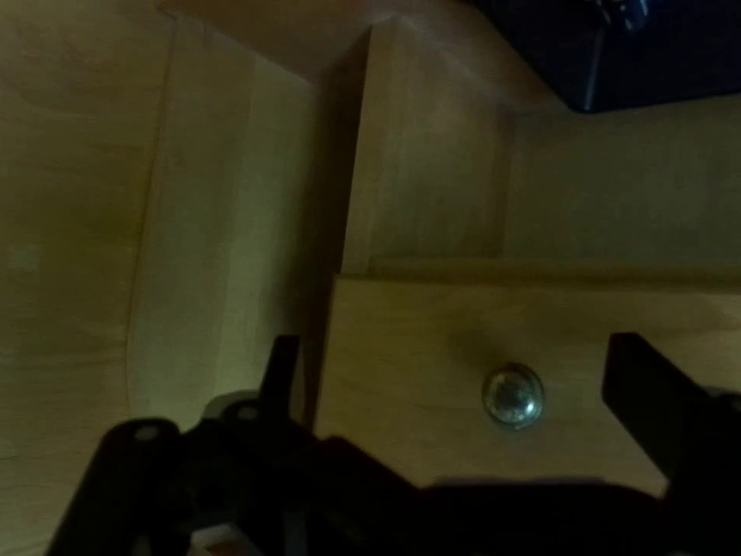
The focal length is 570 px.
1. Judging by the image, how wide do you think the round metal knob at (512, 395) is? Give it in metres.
0.020
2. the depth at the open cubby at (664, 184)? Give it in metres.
0.320
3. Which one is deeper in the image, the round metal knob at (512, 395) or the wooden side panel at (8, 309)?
wooden side panel
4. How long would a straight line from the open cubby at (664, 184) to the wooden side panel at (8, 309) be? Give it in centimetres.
34.8
